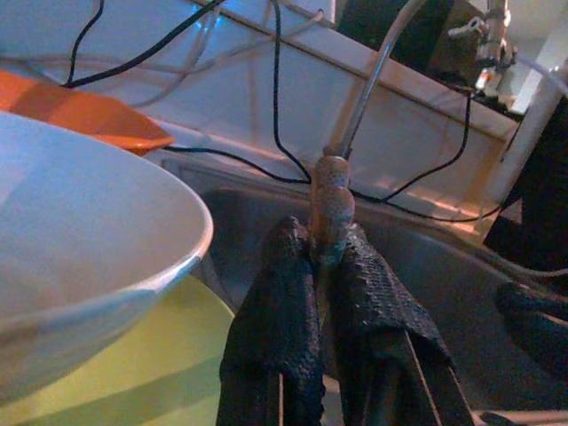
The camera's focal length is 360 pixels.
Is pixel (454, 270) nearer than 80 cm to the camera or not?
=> Yep
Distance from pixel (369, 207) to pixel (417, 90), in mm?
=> Approximately 203 mm
